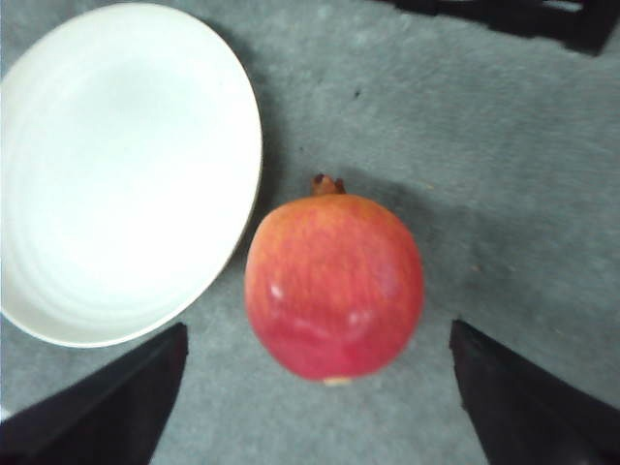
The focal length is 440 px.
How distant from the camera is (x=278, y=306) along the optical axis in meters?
0.159

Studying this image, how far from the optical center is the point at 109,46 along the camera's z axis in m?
0.278

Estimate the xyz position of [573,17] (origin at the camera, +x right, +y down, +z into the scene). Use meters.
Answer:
(0.117, -0.098, 0.201)

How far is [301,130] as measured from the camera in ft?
0.808

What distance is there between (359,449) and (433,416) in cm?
3.9

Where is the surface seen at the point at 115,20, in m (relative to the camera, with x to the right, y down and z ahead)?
(-0.123, -0.128, 0.268)

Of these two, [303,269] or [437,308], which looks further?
[437,308]

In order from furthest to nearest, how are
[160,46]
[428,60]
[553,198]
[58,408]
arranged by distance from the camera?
[160,46] → [428,60] → [553,198] → [58,408]

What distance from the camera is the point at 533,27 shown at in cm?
21.5

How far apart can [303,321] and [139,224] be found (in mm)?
150

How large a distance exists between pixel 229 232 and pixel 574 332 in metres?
0.172

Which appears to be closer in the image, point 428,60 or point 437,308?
point 437,308

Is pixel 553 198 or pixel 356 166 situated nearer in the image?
pixel 553 198

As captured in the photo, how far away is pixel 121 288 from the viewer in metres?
0.258

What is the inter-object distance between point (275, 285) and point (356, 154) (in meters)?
0.103

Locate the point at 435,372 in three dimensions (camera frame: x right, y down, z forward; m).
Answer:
(0.055, 0.067, 0.208)

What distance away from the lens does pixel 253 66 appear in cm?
26.2

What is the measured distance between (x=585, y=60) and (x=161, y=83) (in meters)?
0.236

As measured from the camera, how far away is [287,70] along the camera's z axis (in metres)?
0.255

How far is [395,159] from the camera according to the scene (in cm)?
22.9

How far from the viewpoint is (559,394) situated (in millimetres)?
85

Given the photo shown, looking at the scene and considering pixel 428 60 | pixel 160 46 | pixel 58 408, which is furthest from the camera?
pixel 160 46

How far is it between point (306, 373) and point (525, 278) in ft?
0.364
